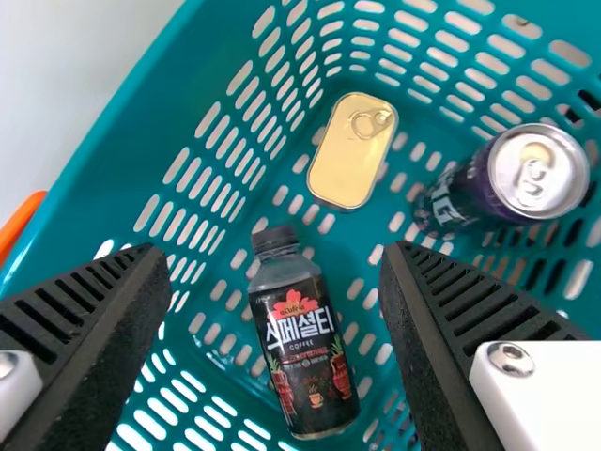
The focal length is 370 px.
1. At what distance from the camera does the bottle at [305, 352] appear? No need to be exact.
about 275 millimetres
2. In this image, is pixel [476, 404] over 40 millimetres away from the camera?
yes
3. farther from camera: pixel [245, 207] or the basket at [113, 155]?
pixel [245, 207]
4. I'm wondering how far the bottle at [305, 352] is from the basket at [113, 155]. No need to be exact.
about 191 millimetres
5. What's the as-the-crow-flies distance from pixel [520, 31] to pixel [197, 61]? No need to be exact.
about 208 millimetres
6. Give the depth of pixel [520, 31] relative to the camera. No need to be exact.
about 238 millimetres
